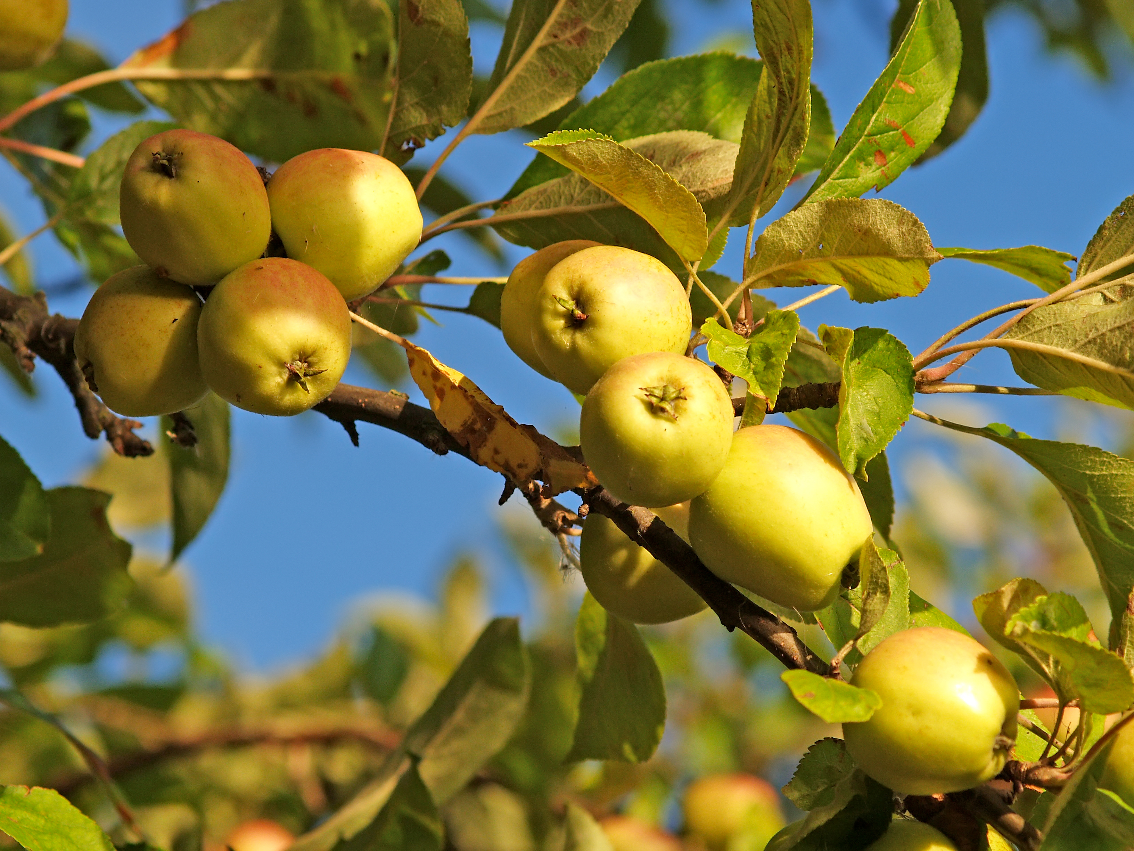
For this image, determine the depth of the sunlit leaf @ (846, 249).
0.461 meters
Where along the depth axis is the apple @ (780, 519), counting from the camera?
0.438 meters
Work out whether the green leaf @ (664, 106) or the cluster of apple @ (677, 442) is the more distant one.
the green leaf
From the camera, how far is pixel (231, 224)?
0.459 meters
Estimate the camera's range to the leaf with brown spot @ (494, 429).
0.477 meters
Camera-to-pixel (878, 375) range?
0.446 meters
camera to pixel (251, 377) distance pls
0.448 meters
What's the length of the vector from the cluster of apple @ (677, 442) to the leaf with brown spot @ (494, 429)?
0.072 meters
